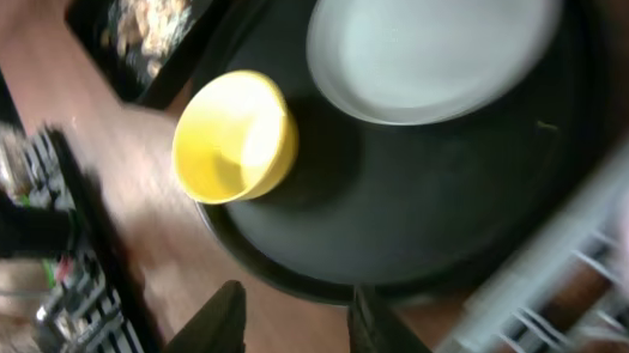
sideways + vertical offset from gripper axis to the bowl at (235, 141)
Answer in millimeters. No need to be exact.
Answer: Left: 62 millimeters, down: 77 millimeters.
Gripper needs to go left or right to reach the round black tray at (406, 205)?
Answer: Right.
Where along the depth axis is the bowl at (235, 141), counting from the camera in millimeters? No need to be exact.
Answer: 392 millimeters.
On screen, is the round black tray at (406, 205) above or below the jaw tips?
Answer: Above.
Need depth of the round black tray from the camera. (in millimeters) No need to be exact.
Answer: 300 millimeters.
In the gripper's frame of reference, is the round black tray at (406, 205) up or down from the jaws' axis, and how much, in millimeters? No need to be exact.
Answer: Down: 87 millimeters.
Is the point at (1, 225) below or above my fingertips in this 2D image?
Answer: Above.
